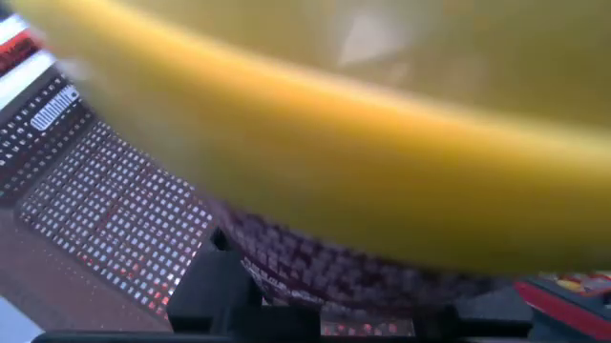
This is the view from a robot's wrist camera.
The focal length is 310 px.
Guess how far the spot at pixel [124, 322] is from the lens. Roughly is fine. It's 0.30 m away.
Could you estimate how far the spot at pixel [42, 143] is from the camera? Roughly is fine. About 0.39 m from the camera.
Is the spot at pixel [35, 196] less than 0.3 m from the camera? no
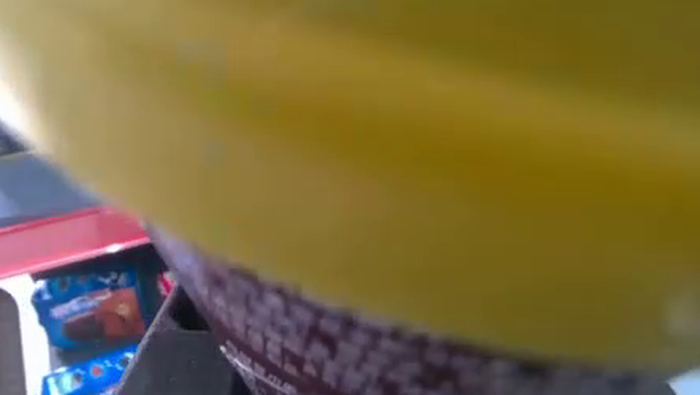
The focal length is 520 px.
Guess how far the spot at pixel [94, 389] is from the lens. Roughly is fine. It's 0.57 m away.
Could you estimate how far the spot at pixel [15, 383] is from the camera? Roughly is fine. About 0.36 m from the camera.
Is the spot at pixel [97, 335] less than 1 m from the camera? yes
